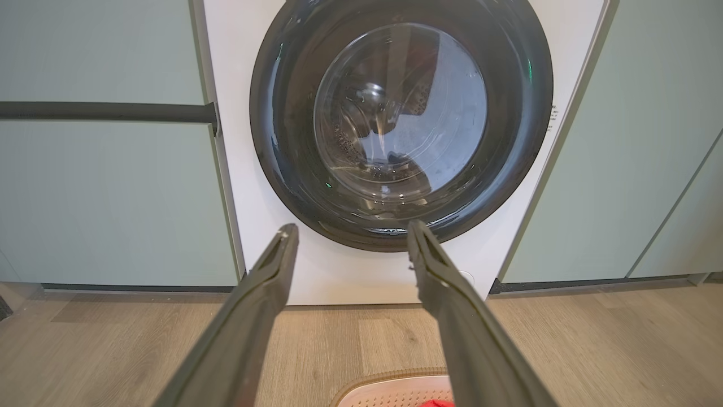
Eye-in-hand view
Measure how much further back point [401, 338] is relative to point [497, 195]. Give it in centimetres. 13.5
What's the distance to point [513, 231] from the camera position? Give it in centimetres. 62.1
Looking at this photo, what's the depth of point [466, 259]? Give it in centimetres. 64.7
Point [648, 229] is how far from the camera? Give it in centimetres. 70.6
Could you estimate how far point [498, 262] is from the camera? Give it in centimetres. 66.5
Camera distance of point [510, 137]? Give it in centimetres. 47.9
